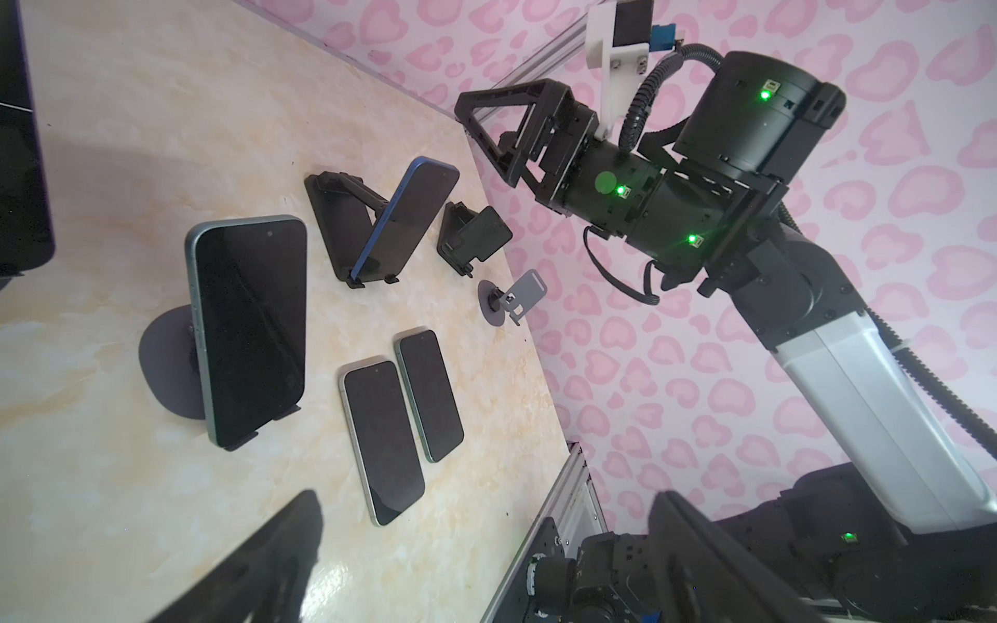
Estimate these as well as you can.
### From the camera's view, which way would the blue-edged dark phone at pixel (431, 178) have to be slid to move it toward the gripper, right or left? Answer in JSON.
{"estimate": "right"}

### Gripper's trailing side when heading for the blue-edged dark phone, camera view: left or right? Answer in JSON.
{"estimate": "right"}

